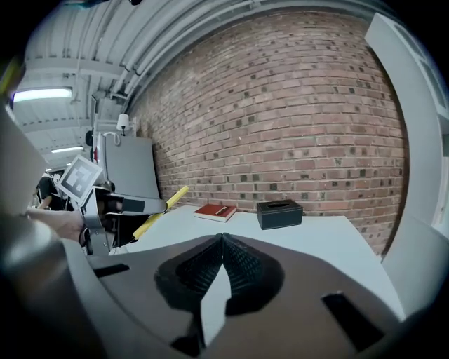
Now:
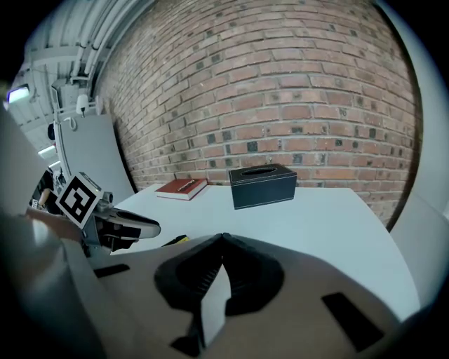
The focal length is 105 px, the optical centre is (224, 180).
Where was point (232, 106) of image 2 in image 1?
[261, 158]
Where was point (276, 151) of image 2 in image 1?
[290, 190]
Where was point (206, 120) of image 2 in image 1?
[241, 165]
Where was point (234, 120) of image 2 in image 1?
[262, 168]
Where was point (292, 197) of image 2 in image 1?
[300, 223]
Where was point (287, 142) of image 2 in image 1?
[298, 185]
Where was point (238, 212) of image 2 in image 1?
[263, 232]
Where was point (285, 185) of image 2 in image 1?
[295, 214]
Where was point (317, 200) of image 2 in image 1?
[317, 225]
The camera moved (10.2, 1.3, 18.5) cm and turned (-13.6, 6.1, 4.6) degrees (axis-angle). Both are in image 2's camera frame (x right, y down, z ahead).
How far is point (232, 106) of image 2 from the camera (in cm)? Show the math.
Match in image 1: (261, 158)
Lens distortion: too large to triangulate
Estimated depth ≈ 36.3 cm
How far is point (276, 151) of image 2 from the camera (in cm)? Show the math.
Match in image 1: (290, 190)
Lens distortion: too large to triangulate
Estimated depth ≈ 37.4 cm
